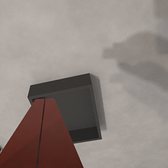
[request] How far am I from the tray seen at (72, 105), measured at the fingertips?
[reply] 0.226 meters
